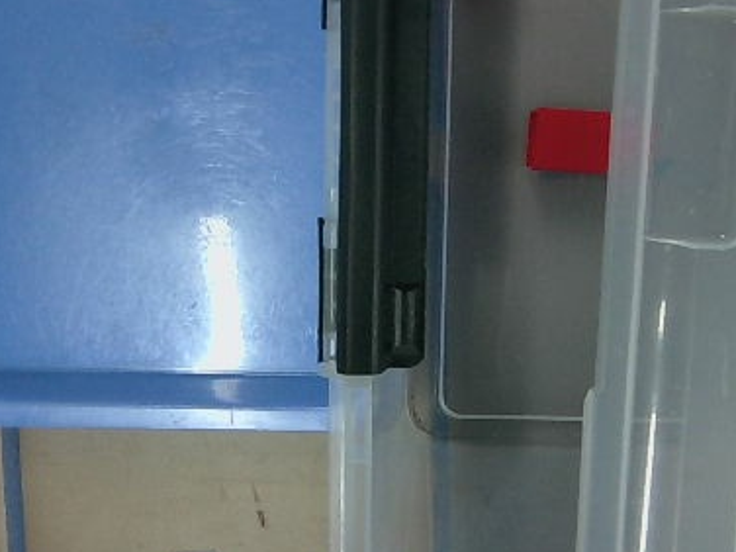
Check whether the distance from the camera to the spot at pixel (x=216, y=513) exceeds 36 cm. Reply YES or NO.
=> YES
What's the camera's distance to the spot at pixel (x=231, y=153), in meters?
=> 0.490 m
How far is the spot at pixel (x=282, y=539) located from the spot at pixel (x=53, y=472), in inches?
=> 5.2 in
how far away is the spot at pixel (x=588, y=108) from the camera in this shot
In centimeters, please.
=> 47.6 cm
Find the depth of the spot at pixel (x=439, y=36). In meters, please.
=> 0.472 m
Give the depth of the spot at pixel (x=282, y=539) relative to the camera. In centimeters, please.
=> 52.2 cm
